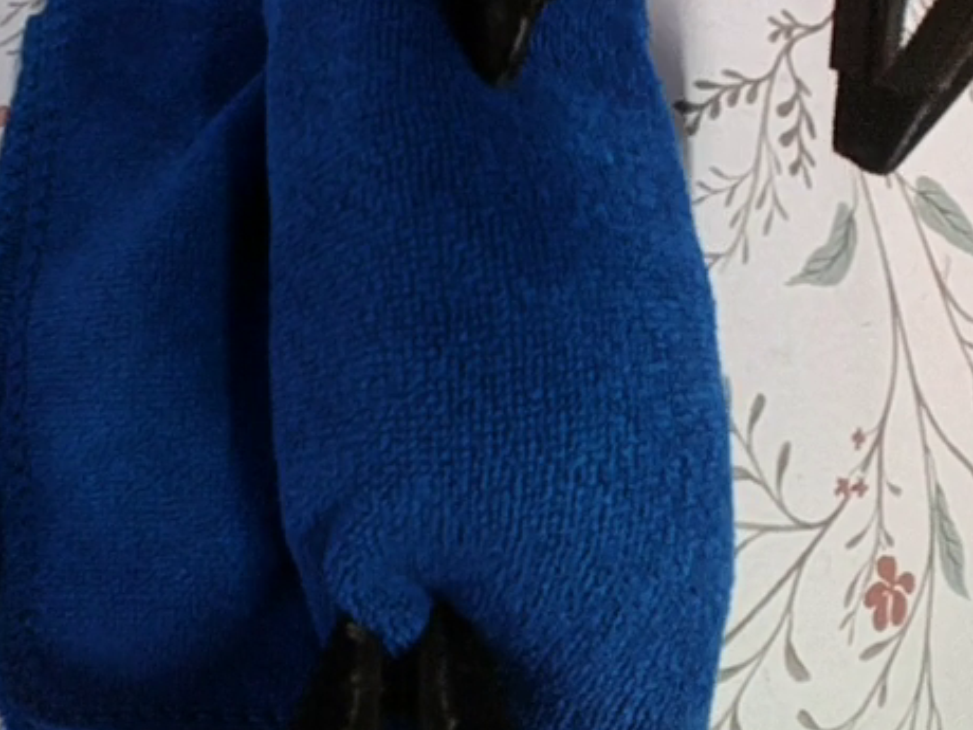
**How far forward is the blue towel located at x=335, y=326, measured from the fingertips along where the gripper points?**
Looks like 10 millimetres.

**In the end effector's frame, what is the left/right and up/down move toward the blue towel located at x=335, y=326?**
Move 8 millimetres to the left and 45 millimetres up.

